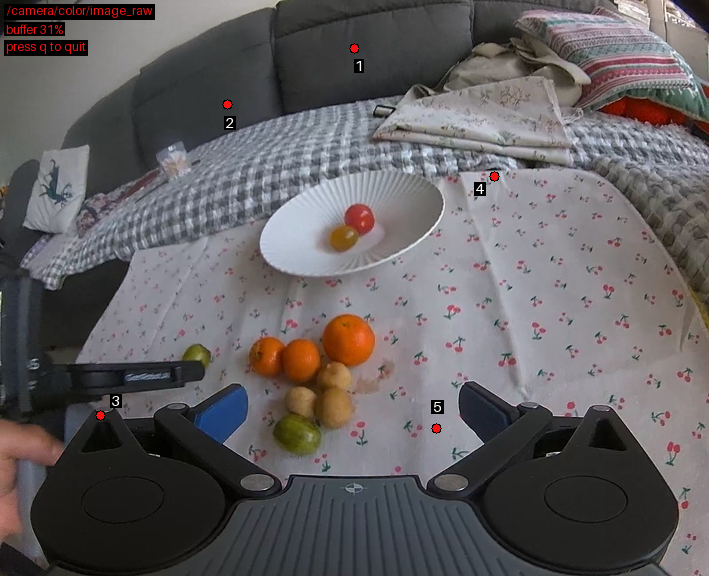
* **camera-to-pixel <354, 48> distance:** 0.694 metres.
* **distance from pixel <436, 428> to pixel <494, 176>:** 0.330 metres.
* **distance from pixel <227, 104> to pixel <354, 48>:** 0.420 metres.
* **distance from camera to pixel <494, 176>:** 0.381 metres.
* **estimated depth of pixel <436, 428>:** 0.211 metres.
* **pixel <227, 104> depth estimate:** 0.827 metres.
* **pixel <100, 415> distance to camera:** 0.070 metres.
